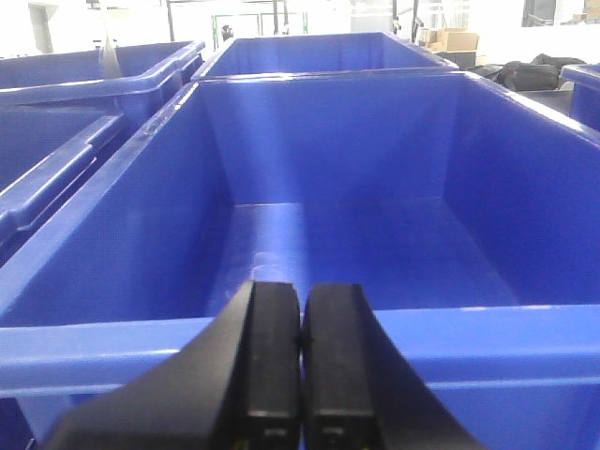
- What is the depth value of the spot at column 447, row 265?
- Approximately 18.5 in.
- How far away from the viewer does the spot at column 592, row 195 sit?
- Approximately 12.5 in.
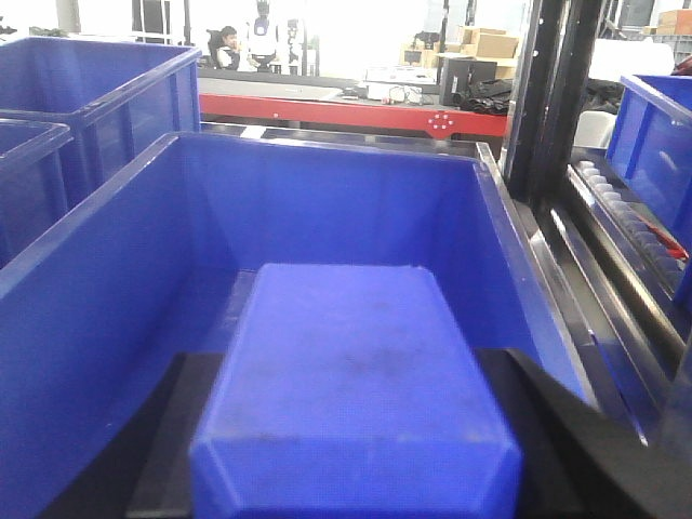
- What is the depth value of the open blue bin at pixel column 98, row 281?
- Approximately 17.0 in.
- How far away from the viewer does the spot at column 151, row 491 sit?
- Approximately 2.7 in.
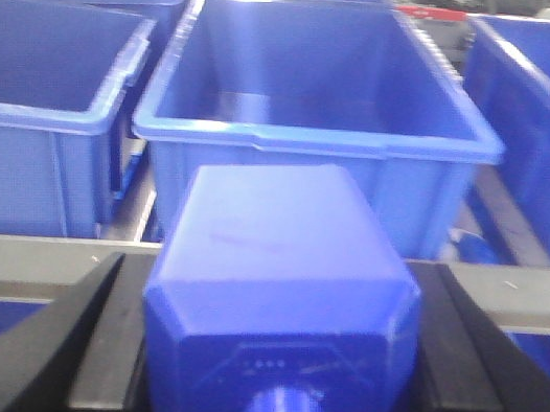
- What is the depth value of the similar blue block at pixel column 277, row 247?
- Approximately 3.7 in.
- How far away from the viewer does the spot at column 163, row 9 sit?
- Approximately 27.5 in.
